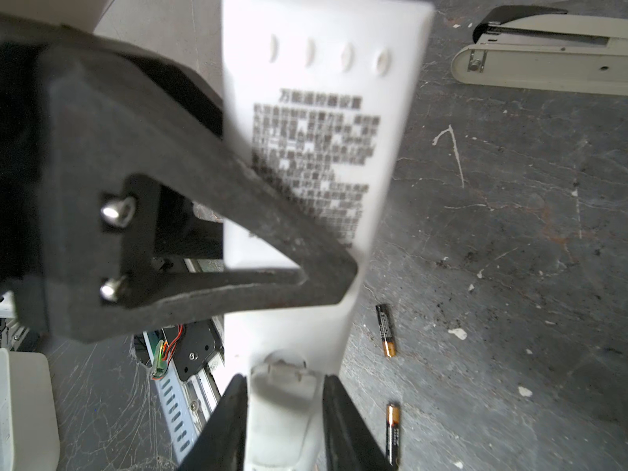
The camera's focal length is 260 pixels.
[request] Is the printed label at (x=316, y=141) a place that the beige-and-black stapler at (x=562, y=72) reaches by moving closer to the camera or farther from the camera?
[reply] Closer
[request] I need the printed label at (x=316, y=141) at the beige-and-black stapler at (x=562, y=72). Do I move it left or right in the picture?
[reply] Right
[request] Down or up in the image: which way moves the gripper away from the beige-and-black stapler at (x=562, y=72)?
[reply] Down
